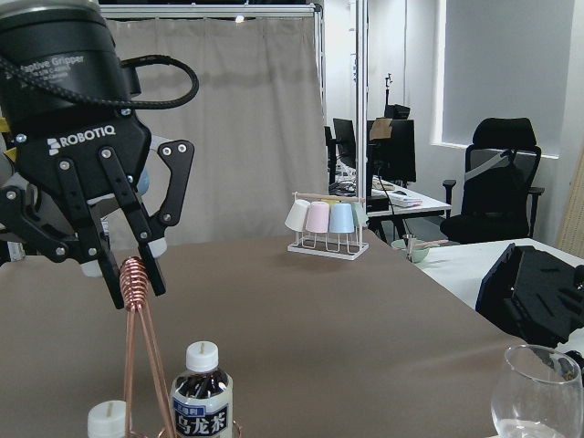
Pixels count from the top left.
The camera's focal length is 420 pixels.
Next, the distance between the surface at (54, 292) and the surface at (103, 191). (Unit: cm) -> 98.9 centimetres
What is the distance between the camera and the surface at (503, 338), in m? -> 0.804 metres
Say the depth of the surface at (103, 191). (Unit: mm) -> 280 millimetres
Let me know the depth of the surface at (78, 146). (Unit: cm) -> 27.2 centimetres
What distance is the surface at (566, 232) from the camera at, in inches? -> 103.4 inches
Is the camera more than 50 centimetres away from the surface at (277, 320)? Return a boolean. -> true
